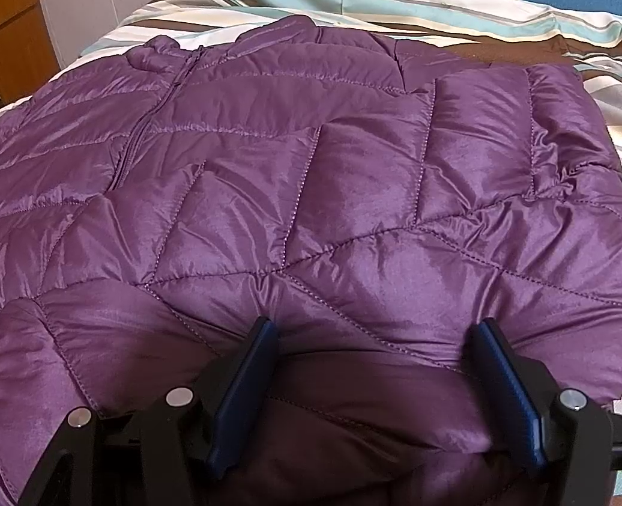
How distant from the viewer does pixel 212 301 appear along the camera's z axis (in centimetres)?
12.5

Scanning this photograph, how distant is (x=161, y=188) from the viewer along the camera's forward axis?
146 millimetres

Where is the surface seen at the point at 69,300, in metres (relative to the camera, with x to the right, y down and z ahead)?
(-0.097, 0.019, 0.125)

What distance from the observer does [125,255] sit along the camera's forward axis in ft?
0.43

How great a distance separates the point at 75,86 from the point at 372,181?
0.873 ft

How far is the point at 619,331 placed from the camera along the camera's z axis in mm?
93

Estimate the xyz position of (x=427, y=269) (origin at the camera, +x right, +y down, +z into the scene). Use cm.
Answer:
(3.7, 0.5, 11.5)

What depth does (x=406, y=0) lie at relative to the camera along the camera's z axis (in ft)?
1.91

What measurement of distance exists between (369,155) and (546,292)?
84mm

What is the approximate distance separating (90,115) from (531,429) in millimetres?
268

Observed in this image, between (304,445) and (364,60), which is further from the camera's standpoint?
(364,60)

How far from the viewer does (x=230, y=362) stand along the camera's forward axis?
0.298ft

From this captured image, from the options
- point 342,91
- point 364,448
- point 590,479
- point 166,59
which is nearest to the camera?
point 590,479

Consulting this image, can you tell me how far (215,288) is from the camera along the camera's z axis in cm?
12.5

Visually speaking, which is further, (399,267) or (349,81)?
(349,81)

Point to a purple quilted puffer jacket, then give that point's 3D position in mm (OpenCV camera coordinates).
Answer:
(284, 170), at (-11, -32, 144)

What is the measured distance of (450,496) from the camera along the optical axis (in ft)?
0.26

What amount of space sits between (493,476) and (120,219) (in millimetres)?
158
